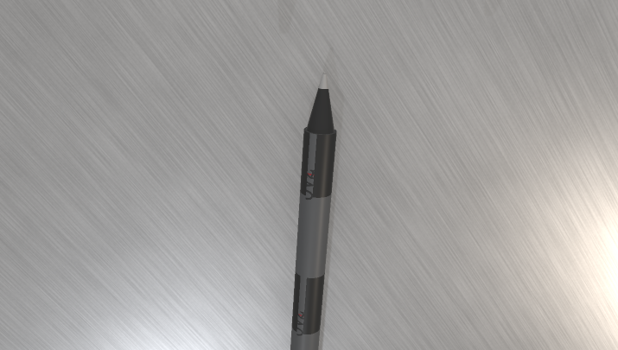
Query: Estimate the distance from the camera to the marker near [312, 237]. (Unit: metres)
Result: 0.192
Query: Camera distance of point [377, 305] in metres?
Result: 0.215
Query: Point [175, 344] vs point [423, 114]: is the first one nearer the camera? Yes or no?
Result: no
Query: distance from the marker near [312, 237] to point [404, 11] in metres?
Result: 0.084
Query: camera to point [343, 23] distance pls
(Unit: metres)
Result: 0.178
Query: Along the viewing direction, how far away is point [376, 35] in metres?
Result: 0.179
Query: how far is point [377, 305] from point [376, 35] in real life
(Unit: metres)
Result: 0.107
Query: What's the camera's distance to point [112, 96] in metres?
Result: 0.185
